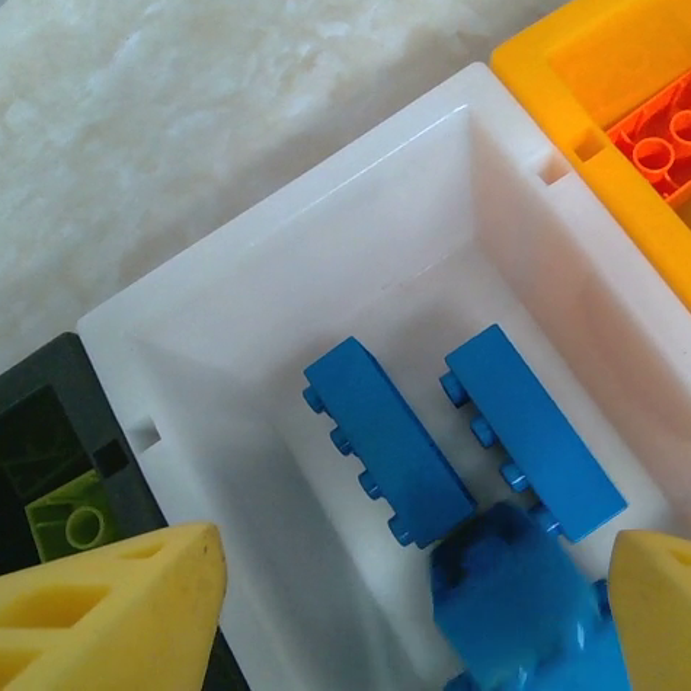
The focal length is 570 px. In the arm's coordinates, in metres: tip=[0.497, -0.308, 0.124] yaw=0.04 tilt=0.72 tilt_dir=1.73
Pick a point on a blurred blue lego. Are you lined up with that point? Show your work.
Blurred blue lego: at (518, 589)
Going straight down, the gripper lands at: (444, 533)
Gap right in the image ≈ 0.020 m
Gap up in the image ≈ -0.013 m
Image right, in the arm's axes = (cos(yaw), sin(yaw)) = (cos(0.04), sin(0.04)) = (0.999, 0.040)
Image up, in the arm's axes = (-sin(yaw), cos(yaw)) = (-0.040, 0.999)
Move = gap right × image right + gap up × image up = 0.020 × (0.999, 0.040) + (-0.013) × (-0.040, 0.999) = (0.021, -0.012) m
Target = tip + move = (0.497, -0.308) + (0.021, -0.012) = (0.518, -0.320) m
Distance to move = √(0.021² + (-0.012)²) = 0.024 m
Lined up (within 0.02 m)? 0.024 ≥ 0.02, so no
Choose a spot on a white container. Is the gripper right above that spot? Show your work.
White container: at (293, 240)
Going straight down, the gripper lands at: (444, 533)
Gap right in the image ≈ -0.036 m
Gap up in the image ≈ 0.073 m
Image right, in the arm's axes = (cos(yaw), sin(yaw)) = (cos(0.04), sin(0.04)) = (0.999, 0.040)
Image up, in the arm's axes = (-sin(yaw), cos(yaw)) = (-0.040, 0.999)
Move = gap right × image right + gap up × image up = -0.036 × (0.999, 0.040) + 0.073 × (-0.040, 0.999) = (-0.039, 0.071) m
Target = tip + move = (0.497, -0.308) + (-0.039, 0.071) = (0.458, -0.237) m
Distance to move = √((-0.039)² + 0.071²) = 0.081 m
Lined up (within 0.02 m)? 0.081 ≥ 0.02, so no
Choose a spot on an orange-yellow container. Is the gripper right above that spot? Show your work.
Orange-yellow container: at (643, 211)
Going straight down, the gripper lands at: (444, 533)
Gap right in the image ≈ 0.048 m
Gap up in the image ≈ 0.070 m
Image right, in the arm's axes = (cos(yaw), sin(yaw)) = (cos(0.04), sin(0.04)) = (0.999, 0.040)
Image up, in the arm's axes = (-sin(yaw), cos(yaw)) = (-0.040, 0.999)
Move = gap right × image right + gap up × image up = 0.048 × (0.999, 0.040) + 0.070 × (-0.040, 0.999) = (0.045, 0.072) m
Target = tip + move = (0.497, -0.308) + (0.045, 0.072) = (0.542, -0.236) m
Distance to move = √(0.045² + 0.072²) = 0.085 m
Lined up (within 0.02 m)? 0.085 ≥ 0.02, so no
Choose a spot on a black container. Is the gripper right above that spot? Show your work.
Black container: at (16, 429)
Going straight down, the gripper lands at: (444, 533)
Gap right in the image ≈ -0.107 m
Gap up in the image ≈ 0.025 m
Image right, in the arm's axes = (cos(yaw), sin(yaw)) = (cos(0.04), sin(0.04)) = (0.999, 0.040)
Image up, in the arm's axes = (-sin(yaw), cos(yaw)) = (-0.040, 0.999)
Move = gap right × image right + gap up × image up = -0.107 × (0.999, 0.040) + 0.025 × (-0.040, 0.999) = (-0.108, 0.021) m
Target = tip + move = (0.497, -0.308) + (-0.108, 0.021) = (0.389, -0.287) m
Distance to move = √((-0.108)² + 0.021²) = 0.110 m
Lined up (within 0.02 m)? 0.110 ≥ 0.02, so no
